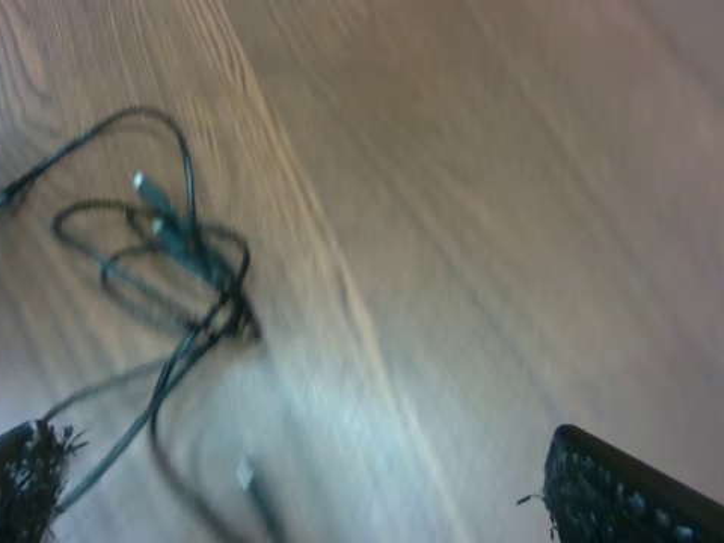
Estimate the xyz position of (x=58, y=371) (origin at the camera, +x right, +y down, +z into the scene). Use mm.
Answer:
(-198, 66, 299)

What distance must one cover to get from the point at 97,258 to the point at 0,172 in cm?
10.8

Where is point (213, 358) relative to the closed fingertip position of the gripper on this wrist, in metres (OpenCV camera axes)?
(-0.089, 0.023, 0.223)

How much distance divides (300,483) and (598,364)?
0.219 m

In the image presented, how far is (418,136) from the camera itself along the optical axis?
15.83 inches

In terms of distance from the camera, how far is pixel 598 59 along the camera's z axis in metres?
0.459

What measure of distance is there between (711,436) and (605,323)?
0.096 metres

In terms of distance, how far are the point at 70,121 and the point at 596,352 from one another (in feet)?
1.413

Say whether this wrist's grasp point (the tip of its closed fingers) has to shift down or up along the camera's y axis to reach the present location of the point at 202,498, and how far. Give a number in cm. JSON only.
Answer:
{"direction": "down", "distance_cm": 10.4}

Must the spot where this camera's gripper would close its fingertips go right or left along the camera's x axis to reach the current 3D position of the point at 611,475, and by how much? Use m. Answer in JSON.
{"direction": "right", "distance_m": 0.048}

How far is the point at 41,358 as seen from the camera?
30.1cm

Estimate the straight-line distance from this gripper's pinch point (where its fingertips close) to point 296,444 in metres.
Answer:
0.228

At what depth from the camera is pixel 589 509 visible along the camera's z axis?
8.6cm

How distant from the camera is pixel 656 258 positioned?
394 millimetres

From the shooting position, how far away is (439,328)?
349mm

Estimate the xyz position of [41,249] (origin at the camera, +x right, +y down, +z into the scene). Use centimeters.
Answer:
(-22.8, -1.6, 32.5)

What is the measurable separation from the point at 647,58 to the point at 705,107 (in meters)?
0.066

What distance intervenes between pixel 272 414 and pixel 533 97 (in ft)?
1.109

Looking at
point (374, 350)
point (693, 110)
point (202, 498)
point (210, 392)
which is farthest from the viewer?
point (693, 110)

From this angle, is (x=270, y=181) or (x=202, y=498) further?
(x=270, y=181)

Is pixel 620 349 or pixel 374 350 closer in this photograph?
pixel 374 350

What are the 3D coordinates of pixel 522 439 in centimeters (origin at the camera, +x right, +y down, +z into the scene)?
(10.3, 11.0, 33.1)

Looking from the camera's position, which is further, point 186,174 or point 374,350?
point 186,174

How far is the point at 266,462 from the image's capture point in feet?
0.988

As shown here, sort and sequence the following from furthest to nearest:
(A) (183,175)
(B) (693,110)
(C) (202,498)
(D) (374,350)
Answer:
(B) (693,110)
(A) (183,175)
(D) (374,350)
(C) (202,498)

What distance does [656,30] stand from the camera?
48.2 cm

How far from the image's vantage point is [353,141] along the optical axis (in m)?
0.392
